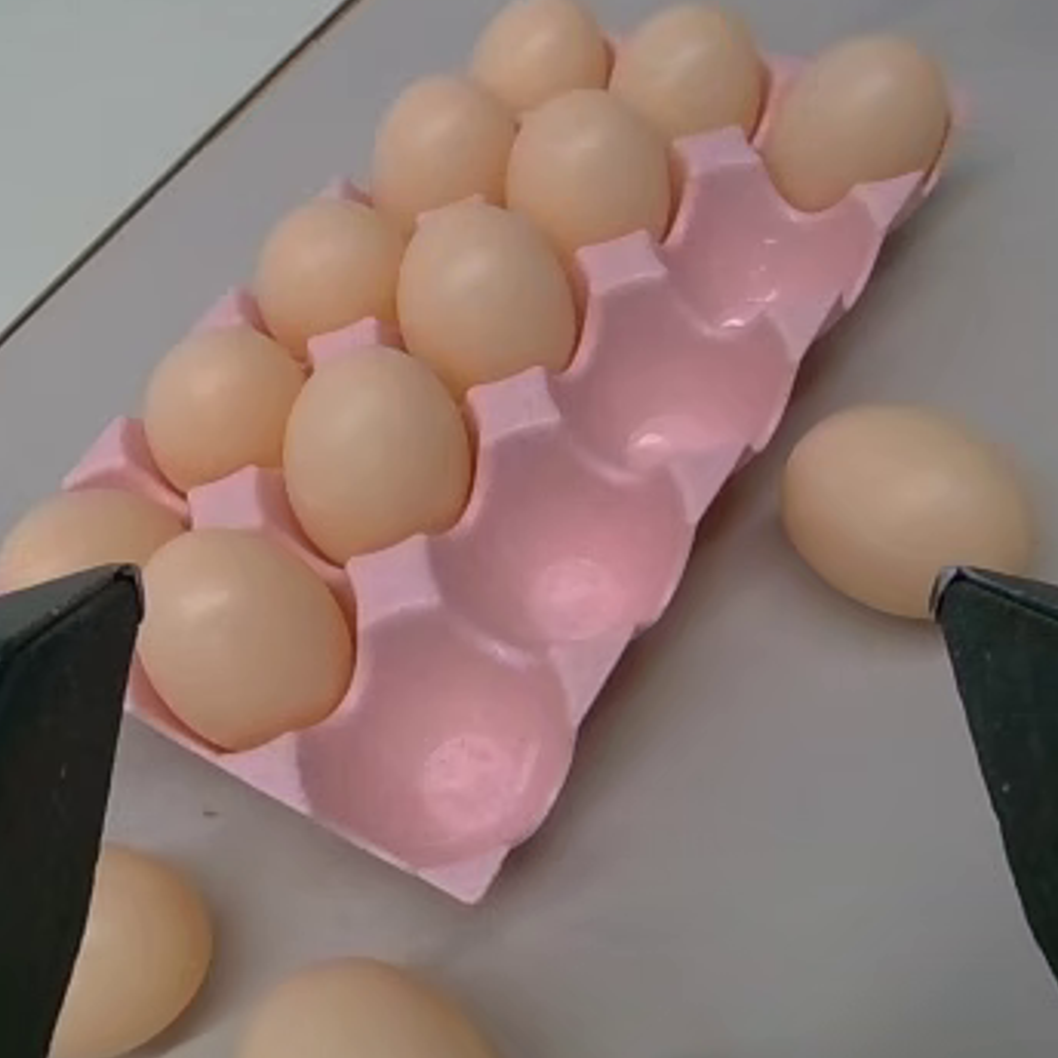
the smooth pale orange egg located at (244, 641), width 3.8 centimeters.
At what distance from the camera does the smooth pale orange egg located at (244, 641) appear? 22.2 centimeters.
